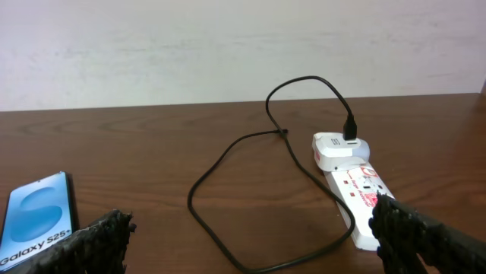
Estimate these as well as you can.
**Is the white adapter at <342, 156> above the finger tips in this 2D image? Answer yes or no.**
Yes.

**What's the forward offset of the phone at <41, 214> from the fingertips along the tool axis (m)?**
0.174 meters.

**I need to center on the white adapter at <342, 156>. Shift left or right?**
Right.

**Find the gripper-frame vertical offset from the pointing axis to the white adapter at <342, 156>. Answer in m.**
Down by 0.088 meters.

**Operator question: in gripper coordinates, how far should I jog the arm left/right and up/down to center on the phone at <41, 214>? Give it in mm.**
Left by 262 millimeters and down by 155 millimeters.

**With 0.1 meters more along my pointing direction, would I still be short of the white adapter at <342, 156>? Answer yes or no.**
Yes.

